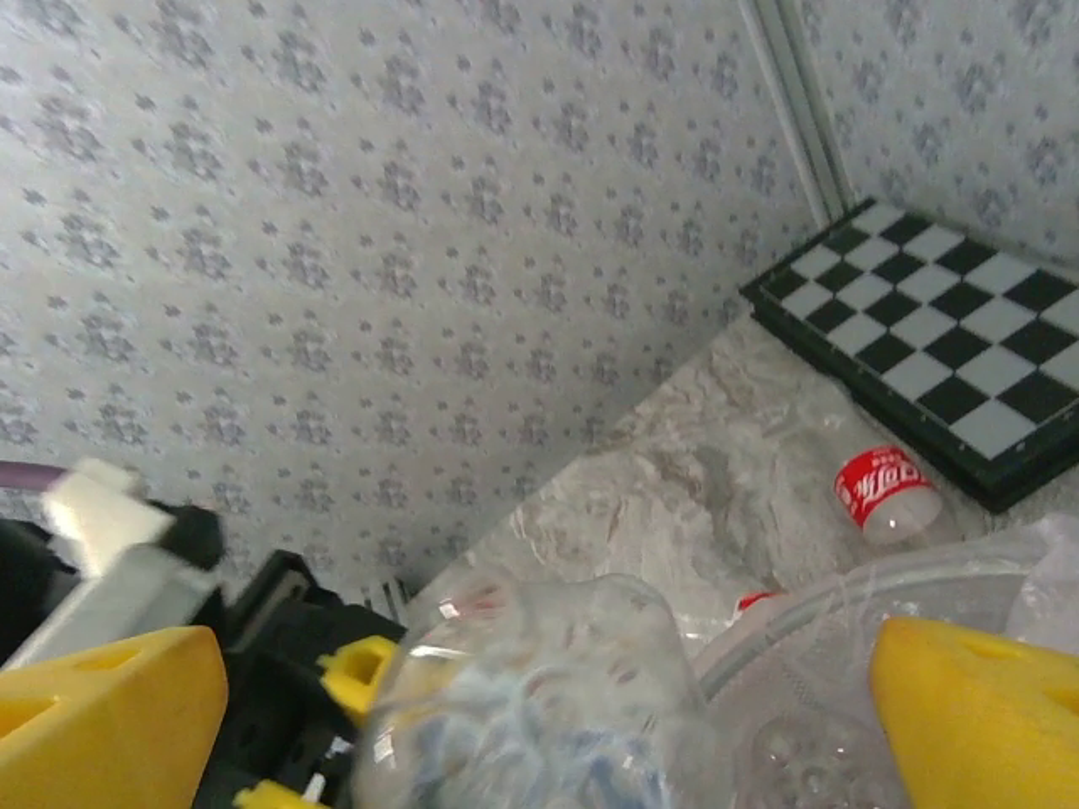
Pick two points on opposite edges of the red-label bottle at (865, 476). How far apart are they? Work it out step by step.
Real size: about 6.0 cm
Opposite edges: (837, 495), (903, 451)
Size in pixels = sqrt((903 - 837)^2 + (495 - 451)^2) = 79 px
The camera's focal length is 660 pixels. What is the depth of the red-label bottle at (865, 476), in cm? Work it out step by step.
Depth = focal length * real size / size in pixels = 660 * 6.0 / 79 = 50.1 cm
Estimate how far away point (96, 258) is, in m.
0.552
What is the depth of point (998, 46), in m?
0.520
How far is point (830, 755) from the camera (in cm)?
24.1
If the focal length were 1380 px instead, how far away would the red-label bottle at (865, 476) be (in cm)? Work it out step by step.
Depth = focal length * real size / size in pixels = 1380 * 6.0 / 79 = 104.8 cm
